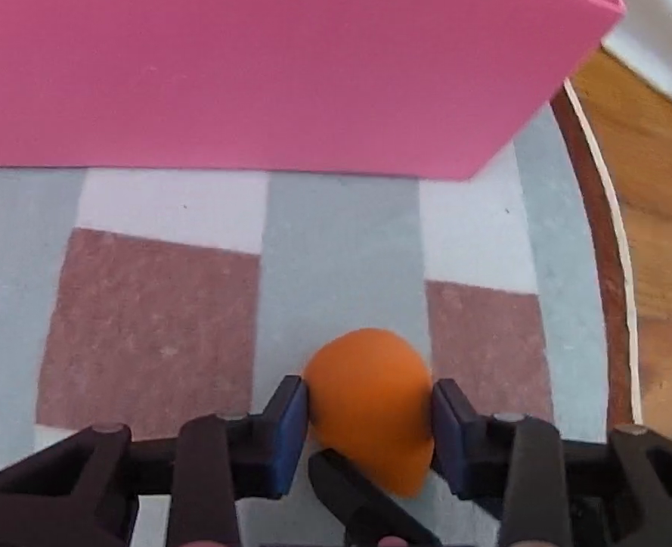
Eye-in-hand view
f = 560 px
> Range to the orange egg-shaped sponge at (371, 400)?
Approx. 14.9 centimetres.
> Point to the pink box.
(178, 45)
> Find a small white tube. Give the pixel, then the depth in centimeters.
Can't see any small white tube.
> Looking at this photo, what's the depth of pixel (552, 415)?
Approx. 21.5 centimetres.
